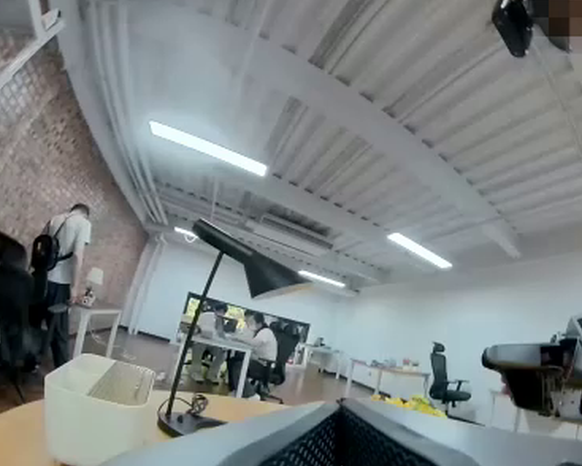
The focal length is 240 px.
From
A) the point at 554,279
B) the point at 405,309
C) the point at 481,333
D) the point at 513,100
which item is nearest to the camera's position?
the point at 513,100

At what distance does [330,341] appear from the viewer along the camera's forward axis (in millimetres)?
5134

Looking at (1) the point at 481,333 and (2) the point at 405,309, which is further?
(2) the point at 405,309

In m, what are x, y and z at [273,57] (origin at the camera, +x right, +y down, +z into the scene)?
(-0.182, -1.330, 1.694)

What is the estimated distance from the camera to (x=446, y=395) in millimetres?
2139

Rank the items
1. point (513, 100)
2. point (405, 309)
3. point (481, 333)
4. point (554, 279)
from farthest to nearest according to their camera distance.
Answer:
point (405, 309) → point (481, 333) → point (554, 279) → point (513, 100)

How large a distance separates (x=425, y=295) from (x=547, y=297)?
2095 mm

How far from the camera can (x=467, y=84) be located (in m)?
1.38

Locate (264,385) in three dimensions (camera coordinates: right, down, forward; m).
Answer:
(-0.401, 1.837, 2.605)

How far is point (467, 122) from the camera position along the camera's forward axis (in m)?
1.64

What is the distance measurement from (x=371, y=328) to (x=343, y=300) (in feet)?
4.17

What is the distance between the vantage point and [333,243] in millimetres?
4579

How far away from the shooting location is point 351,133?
7.423 feet

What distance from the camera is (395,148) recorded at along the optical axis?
1.93 meters

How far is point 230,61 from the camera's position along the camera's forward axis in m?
1.64

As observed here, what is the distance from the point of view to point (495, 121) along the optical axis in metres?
1.49

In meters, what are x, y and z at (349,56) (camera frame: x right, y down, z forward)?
(0.373, -1.350, 1.610)

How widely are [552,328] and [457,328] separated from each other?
1420 mm

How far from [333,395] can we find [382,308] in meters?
2.12

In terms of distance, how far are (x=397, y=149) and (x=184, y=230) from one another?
428.3 cm

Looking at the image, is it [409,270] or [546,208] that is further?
[409,270]

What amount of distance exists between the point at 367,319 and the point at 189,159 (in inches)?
176.65
